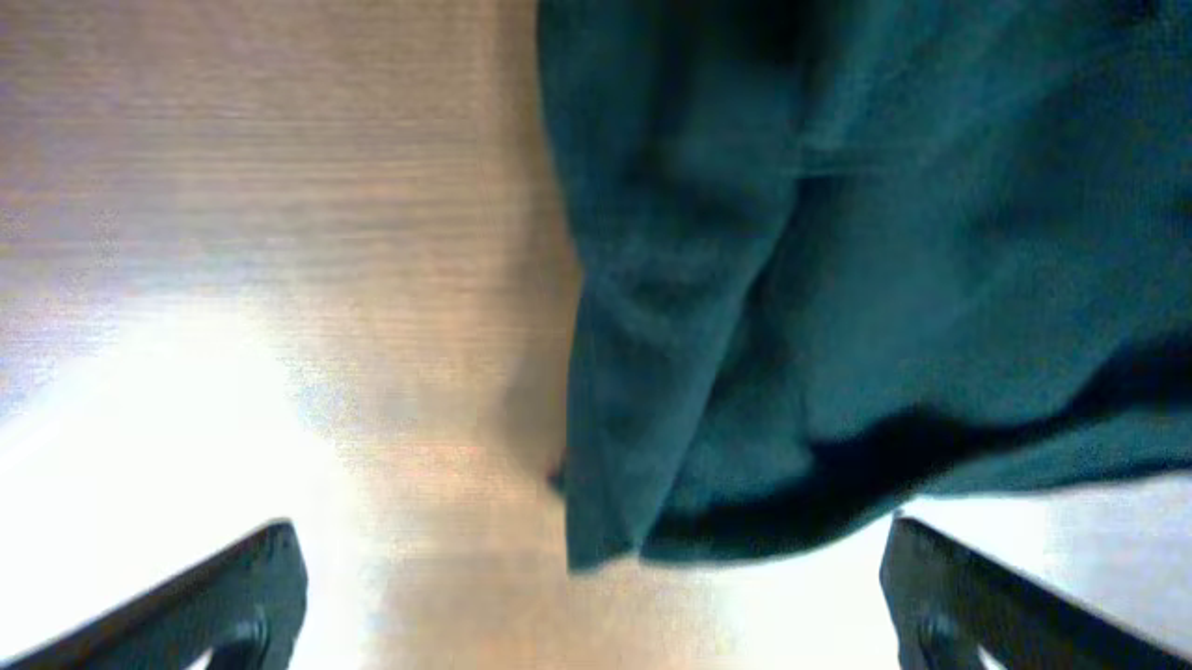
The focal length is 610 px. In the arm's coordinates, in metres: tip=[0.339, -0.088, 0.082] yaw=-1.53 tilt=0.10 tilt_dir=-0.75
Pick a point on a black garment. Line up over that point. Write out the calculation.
Black garment: pixel (876, 177)
Spot straight below the gripper: (575, 346)
Offset right in the image ~ 0.076 m
Offset up in the image ~ 0.047 m
Image right, in the arm's axes = (cos(yaw), sin(yaw)) = (cos(-1.53), sin(-1.53)) = (0.041, -0.999)
Image up, in the arm's axes = (-sin(yaw), cos(yaw)) = (0.999, 0.041)
Move = offset right * image right + offset up * image up = 0.076 * (0.041, -0.999) + 0.047 * (0.999, 0.041) = (0.050, -0.074) m
New position = tip + move = (0.339, -0.088) + (0.050, -0.074) = (0.389, -0.162) m
Distance to move = sqrt(0.050**2 + (-0.074)**2) = 0.089 m
Lined up before moving (within 0.02 m)? 0.089 >= 0.02, so no
